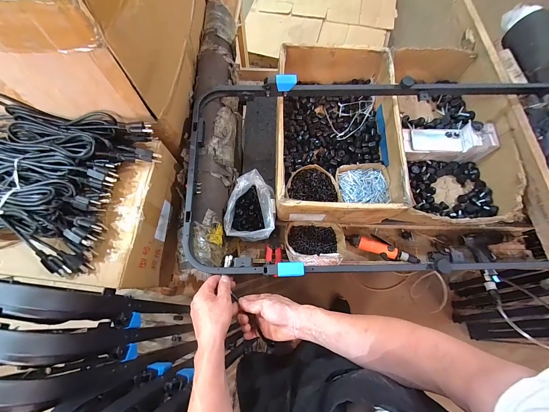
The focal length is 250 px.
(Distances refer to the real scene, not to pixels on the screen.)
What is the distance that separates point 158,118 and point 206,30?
0.393 meters

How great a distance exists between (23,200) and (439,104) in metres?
1.278

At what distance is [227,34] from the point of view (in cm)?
79.8

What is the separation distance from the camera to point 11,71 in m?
0.449

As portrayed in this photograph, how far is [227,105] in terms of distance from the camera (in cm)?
72.6

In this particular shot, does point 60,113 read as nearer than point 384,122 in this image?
Yes

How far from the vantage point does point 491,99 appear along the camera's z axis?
849 mm

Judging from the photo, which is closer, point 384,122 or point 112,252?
point 112,252

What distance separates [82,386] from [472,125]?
3.964 feet

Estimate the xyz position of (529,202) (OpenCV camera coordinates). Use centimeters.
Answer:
(77.6, -1.0, 76.9)

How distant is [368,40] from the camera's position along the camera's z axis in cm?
183.0

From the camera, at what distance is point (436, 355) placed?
1.158ft

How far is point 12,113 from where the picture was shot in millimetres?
548

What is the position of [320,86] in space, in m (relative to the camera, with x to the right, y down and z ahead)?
(0.161, -0.416, 0.882)

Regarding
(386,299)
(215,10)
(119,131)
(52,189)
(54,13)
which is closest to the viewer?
(54,13)

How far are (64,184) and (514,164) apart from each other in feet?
3.916

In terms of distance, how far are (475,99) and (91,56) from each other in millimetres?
1148

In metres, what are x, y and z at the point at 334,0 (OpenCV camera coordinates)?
(0.456, -1.562, 1.921)

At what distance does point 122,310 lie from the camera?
1.753 feet

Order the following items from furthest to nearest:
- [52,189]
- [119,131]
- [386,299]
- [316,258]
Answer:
[386,299] → [316,258] → [119,131] → [52,189]

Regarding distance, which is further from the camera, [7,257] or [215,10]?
[215,10]

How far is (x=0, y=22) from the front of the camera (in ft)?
1.192

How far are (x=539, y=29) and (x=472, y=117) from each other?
1.171 feet
